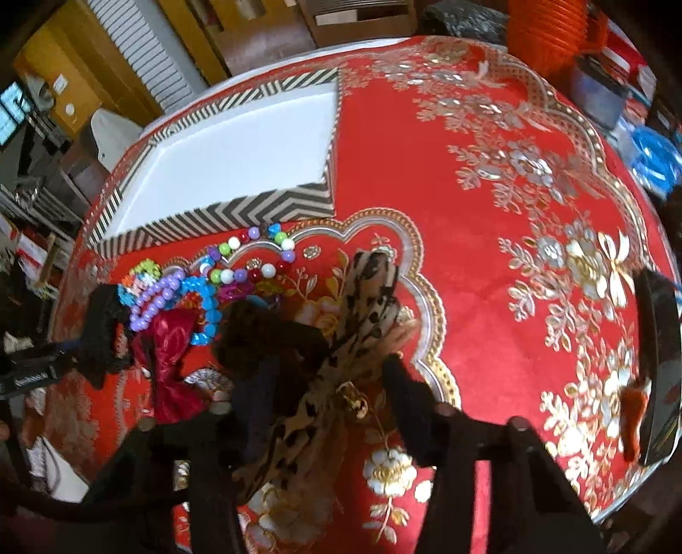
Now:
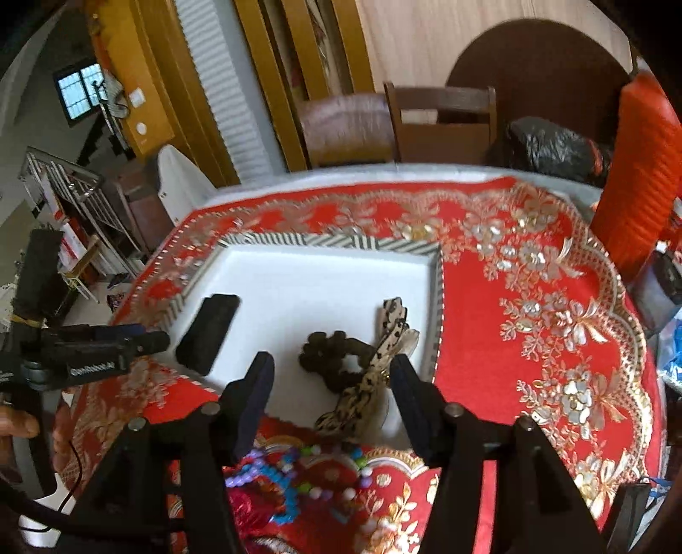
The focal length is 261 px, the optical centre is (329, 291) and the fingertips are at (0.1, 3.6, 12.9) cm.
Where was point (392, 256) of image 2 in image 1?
[298, 94]
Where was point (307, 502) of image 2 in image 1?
[220, 292]
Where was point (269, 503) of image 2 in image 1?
[190, 317]
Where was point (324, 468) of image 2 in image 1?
[245, 259]
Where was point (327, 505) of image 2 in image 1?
[244, 291]
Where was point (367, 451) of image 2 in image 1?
[288, 227]
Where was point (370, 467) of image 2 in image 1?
[294, 241]
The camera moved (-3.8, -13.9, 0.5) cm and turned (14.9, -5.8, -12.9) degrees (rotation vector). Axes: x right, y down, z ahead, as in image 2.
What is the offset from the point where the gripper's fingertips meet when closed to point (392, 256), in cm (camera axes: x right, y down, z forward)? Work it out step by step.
Same point in image 1: (298, 94)
Lens distortion: too large to triangulate
Depth: about 32.3 cm
Right of the camera: about 8.0 cm
Down from the camera: about -4.4 cm
Offset = (right, down, depth) - fingertips = (8.0, -4.4, 32.3) - (0.1, 3.6, 12.9) = (7.9, -8.0, 19.4) cm
Would closing now pinch that exact spot? no
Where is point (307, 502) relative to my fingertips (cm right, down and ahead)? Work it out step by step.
Same point in image 1: (220, 292)
Lens distortion: too large to triangulate
Depth: about 15.9 cm
Right of the camera: about -1.8 cm
Down from the camera: about 17.0 cm
Offset = (right, down, depth) - fingertips = (-1.8, 17.0, 15.9) - (0.1, 3.6, 12.9) = (-1.9, 13.4, 3.0) cm
Would closing now pinch that exact spot? no
